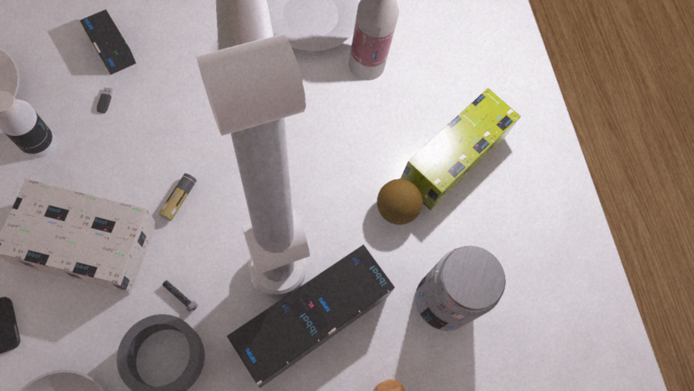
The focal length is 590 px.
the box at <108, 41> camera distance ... 35.3 in.
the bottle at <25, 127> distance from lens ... 30.9 in.
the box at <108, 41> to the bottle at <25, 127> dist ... 7.6 in.
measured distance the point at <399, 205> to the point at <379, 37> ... 9.7 in.
